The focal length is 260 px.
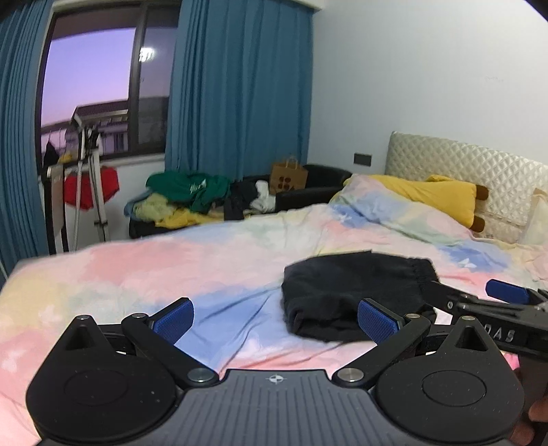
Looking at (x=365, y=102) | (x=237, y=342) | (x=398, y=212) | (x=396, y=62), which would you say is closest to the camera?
(x=237, y=342)

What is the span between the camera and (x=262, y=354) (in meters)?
0.416

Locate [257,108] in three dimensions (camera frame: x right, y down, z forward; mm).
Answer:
(-167, -1154, 2045)

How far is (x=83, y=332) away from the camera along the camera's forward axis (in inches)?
2.82

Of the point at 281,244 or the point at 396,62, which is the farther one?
the point at 396,62

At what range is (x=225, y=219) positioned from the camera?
1618 mm

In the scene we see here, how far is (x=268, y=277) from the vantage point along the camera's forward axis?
0.672m

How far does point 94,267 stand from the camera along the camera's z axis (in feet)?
2.035

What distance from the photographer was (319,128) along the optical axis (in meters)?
2.248

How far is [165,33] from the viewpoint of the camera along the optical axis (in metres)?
1.536

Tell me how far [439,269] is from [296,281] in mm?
497

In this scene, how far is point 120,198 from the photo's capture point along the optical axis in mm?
1751

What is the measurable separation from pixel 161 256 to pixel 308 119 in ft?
6.956

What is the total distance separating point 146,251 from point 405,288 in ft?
2.393

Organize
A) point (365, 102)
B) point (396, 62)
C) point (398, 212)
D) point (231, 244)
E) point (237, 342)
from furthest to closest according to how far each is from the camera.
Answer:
point (365, 102)
point (396, 62)
point (398, 212)
point (231, 244)
point (237, 342)

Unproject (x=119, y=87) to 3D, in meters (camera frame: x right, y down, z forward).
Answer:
(-1.330, -1.284, 1.579)

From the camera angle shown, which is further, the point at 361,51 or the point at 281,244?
the point at 361,51

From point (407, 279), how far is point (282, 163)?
1.812 m

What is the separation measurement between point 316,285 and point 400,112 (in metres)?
1.575

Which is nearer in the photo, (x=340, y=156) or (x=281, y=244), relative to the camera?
(x=281, y=244)

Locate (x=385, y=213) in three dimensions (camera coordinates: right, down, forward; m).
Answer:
(0.502, -0.120, 1.105)

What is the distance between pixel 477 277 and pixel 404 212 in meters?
0.519

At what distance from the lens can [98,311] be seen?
0.471 m
